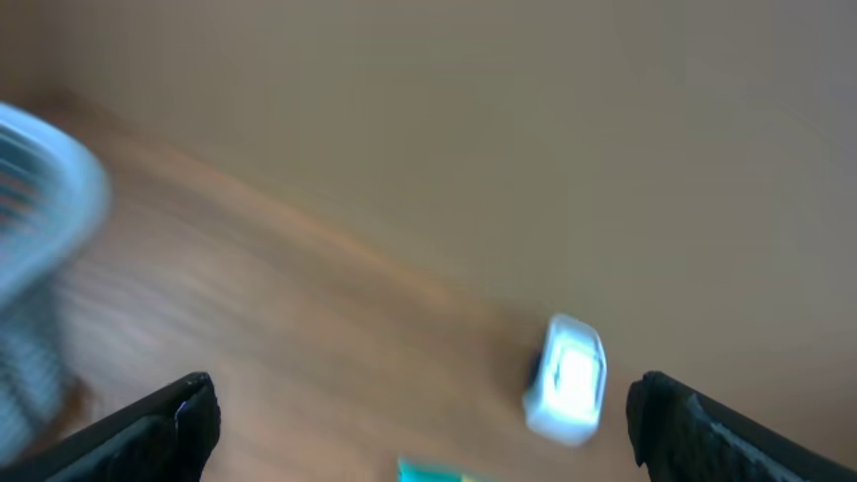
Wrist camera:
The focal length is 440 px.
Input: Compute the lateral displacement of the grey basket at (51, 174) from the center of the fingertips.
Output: left 0.227 m
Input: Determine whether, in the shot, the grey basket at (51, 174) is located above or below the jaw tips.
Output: above
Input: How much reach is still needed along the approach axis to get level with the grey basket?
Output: approximately 0.178 m
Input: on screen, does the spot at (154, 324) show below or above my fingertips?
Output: above
